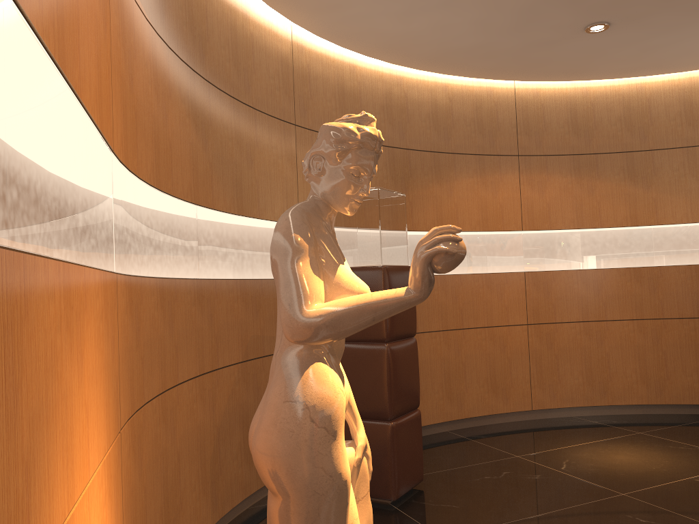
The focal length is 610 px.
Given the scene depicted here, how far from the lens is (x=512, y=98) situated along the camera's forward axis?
599cm

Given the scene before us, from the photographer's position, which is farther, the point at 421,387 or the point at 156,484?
the point at 421,387

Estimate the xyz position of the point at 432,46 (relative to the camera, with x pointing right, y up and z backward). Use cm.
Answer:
(68, 176, -496)

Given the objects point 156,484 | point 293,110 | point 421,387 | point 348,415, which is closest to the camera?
point 348,415

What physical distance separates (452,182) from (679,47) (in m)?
2.22

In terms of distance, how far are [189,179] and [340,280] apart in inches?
77.2

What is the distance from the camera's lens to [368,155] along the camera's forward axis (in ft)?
5.19

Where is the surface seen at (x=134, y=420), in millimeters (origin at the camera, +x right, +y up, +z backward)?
(-794, -585, -2231)

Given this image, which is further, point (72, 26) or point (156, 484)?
point (156, 484)

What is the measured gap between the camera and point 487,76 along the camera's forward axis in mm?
5745

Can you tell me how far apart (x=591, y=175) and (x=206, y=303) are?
4324mm

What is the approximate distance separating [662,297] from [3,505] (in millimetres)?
6193

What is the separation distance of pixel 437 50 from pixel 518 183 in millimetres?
1633

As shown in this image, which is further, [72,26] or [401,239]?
[401,239]

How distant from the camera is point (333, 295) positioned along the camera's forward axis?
58.0 inches

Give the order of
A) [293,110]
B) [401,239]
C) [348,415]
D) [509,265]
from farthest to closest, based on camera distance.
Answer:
[509,265] → [293,110] → [401,239] → [348,415]

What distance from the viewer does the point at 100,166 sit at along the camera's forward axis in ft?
5.81

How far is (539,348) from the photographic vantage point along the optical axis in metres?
5.92

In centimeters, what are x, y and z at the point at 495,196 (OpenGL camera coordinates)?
(142, 64, -589)

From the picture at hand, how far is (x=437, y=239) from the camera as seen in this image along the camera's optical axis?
1.33 metres

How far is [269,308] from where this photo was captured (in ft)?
13.5

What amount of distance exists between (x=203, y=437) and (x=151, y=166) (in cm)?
146

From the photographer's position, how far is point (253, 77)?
409 cm
